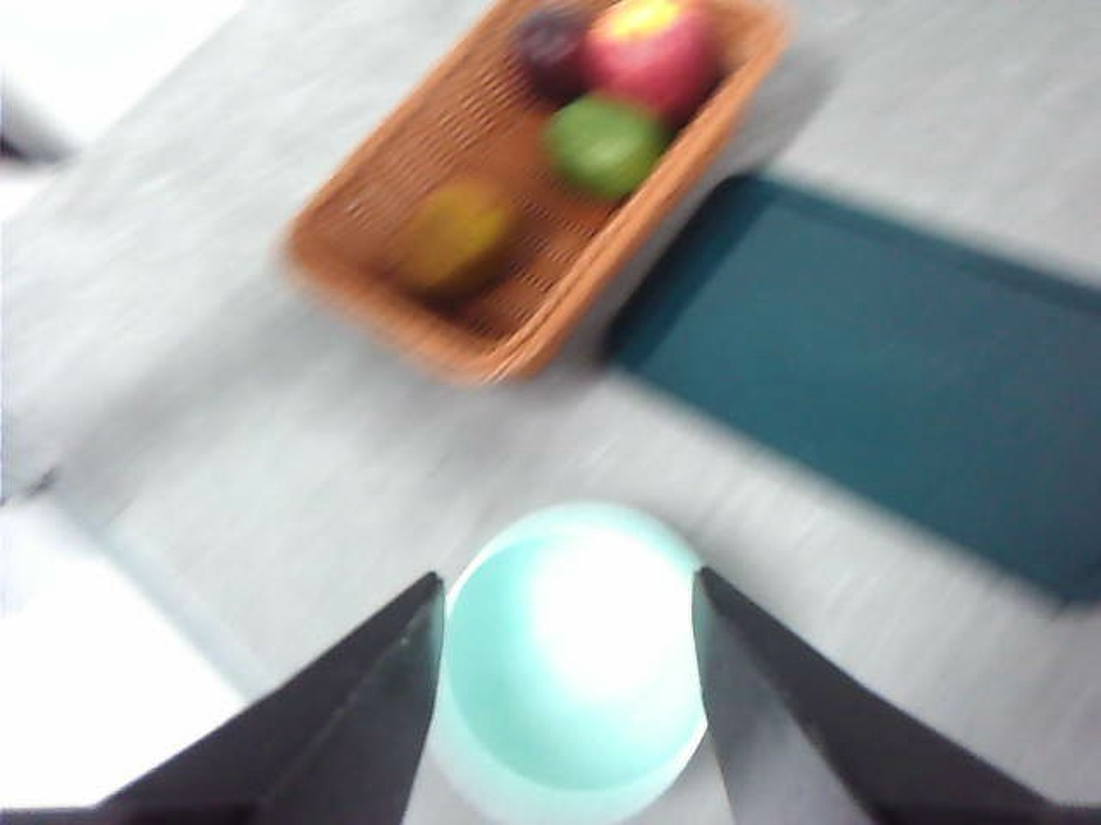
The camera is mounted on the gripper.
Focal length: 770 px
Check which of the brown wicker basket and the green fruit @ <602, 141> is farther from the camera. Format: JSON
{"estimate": "brown wicker basket"}
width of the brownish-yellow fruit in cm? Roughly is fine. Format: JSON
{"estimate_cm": 8}
